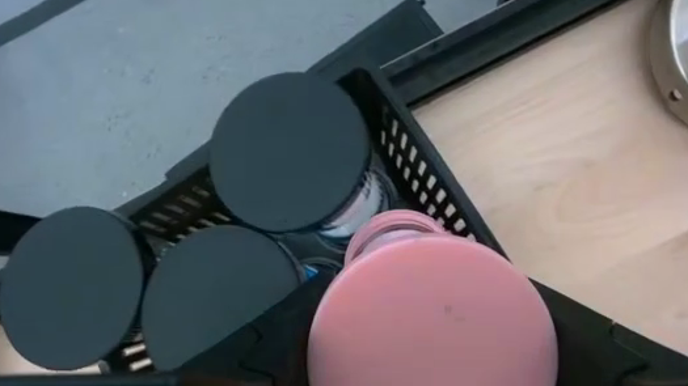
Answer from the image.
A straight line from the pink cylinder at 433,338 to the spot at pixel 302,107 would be 7.5 centimetres long.
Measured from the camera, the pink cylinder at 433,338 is 6.9 centimetres away.
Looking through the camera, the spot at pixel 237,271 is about 11.6 centimetres away.
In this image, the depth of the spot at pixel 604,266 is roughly 18.6 centimetres.
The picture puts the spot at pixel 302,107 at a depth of 12.1 centimetres.
